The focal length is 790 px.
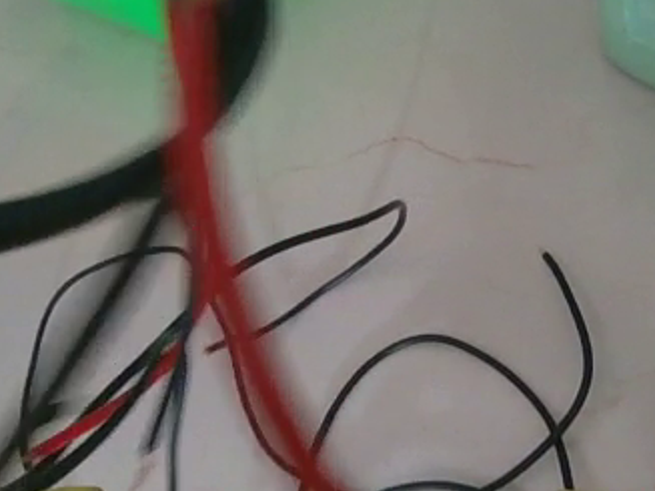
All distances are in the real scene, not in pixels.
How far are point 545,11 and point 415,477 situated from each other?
22.7 centimetres

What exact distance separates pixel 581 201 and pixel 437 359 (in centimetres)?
8.7

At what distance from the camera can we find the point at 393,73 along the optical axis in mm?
393

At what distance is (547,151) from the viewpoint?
0.336m

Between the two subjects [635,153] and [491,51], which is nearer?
[635,153]

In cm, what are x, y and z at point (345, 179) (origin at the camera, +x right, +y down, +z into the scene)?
(0.8, -3.1, 37.1)

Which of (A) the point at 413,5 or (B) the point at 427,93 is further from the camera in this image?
(A) the point at 413,5

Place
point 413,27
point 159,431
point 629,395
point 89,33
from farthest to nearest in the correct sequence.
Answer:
1. point 89,33
2. point 413,27
3. point 159,431
4. point 629,395

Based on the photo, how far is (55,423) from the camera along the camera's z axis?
0.364m

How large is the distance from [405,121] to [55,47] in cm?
27.8

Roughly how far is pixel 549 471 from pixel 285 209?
0.171 m

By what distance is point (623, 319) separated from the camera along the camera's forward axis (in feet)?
0.944

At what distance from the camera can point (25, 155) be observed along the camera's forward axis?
0.478 metres

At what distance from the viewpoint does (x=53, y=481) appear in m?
0.348

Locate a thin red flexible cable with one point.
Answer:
(205, 223)

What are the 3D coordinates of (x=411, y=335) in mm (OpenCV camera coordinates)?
(34, 36, 317)

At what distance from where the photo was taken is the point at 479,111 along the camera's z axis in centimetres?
36.1

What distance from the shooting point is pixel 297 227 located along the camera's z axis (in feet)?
1.207
